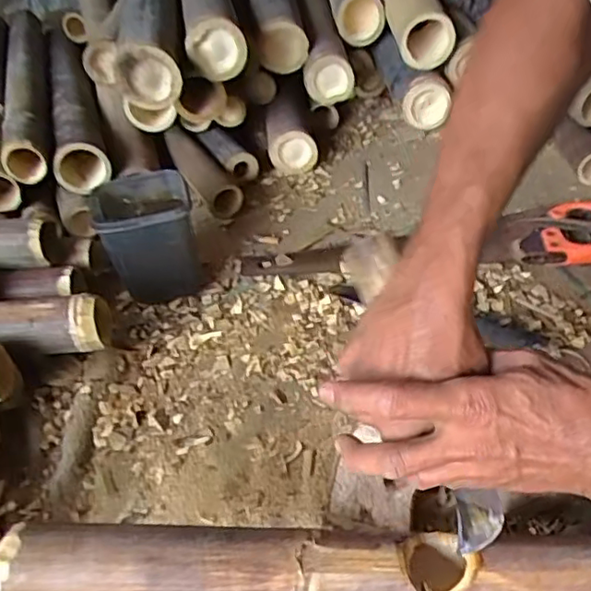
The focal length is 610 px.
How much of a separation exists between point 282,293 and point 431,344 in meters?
0.42

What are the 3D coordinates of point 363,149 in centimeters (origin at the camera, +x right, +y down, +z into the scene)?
(11.4, -23.7, 101.0)

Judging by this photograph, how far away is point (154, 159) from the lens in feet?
2.98

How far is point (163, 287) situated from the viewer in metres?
0.77

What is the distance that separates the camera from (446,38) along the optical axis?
2.740ft

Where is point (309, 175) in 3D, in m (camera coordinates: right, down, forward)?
(0.024, -0.185, 0.968)

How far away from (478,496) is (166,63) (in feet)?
1.94

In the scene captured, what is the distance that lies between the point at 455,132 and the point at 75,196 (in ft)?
2.13

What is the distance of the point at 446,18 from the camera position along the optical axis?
82.2 cm

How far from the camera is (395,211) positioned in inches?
35.06

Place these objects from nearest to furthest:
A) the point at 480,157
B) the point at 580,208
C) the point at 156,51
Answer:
the point at 480,157 < the point at 156,51 < the point at 580,208

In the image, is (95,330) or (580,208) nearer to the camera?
(95,330)

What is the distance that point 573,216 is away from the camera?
31.57 inches

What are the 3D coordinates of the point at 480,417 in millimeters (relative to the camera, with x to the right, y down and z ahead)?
(106, 70, 336)

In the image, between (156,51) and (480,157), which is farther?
(156,51)

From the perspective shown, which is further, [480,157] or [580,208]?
[580,208]

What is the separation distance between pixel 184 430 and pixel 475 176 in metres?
0.41

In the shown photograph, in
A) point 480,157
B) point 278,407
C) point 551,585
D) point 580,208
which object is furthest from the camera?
point 580,208

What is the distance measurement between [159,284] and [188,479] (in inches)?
10.51

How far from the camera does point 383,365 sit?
0.38m

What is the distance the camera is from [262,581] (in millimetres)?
408

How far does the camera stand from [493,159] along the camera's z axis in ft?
1.18

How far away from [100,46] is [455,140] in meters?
0.67
